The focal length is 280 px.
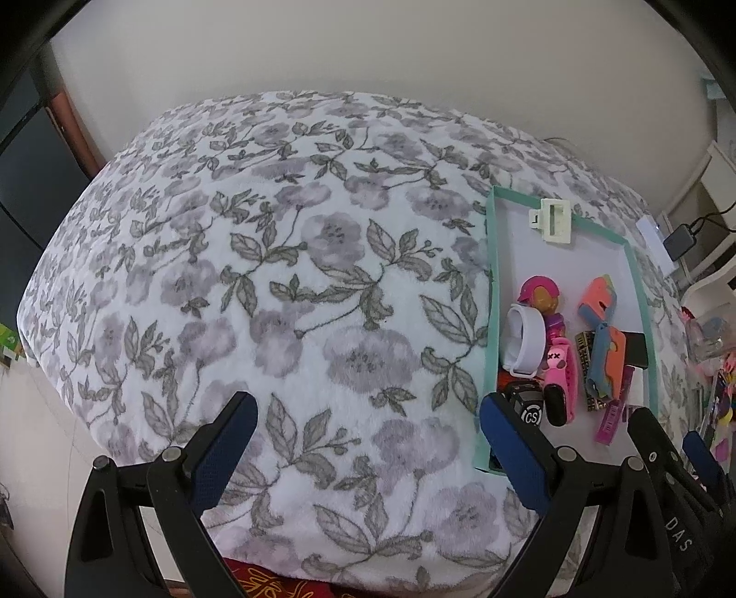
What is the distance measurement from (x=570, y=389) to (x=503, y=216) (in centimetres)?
21.3

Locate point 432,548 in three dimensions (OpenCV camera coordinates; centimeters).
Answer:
(5.2, 18.4, 16.4)

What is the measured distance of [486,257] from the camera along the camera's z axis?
27.3 cm

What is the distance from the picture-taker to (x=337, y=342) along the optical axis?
0.235m

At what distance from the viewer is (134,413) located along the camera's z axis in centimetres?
19.9

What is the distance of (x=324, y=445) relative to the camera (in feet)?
0.660

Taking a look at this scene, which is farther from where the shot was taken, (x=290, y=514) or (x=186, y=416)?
(x=186, y=416)

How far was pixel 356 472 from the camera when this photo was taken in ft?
0.632

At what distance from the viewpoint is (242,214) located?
295mm

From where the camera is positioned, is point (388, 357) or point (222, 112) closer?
point (388, 357)

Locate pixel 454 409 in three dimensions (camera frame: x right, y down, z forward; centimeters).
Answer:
(7.1, 7.6, 21.3)

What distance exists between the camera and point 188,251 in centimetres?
27.4

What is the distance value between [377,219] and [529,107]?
428 millimetres

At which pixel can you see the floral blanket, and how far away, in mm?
(285, 276), 261 mm

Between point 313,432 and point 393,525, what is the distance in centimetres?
10.0

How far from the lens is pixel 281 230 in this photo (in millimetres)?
283

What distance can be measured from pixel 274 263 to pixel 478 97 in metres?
0.489

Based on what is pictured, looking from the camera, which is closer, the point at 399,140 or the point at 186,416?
the point at 186,416
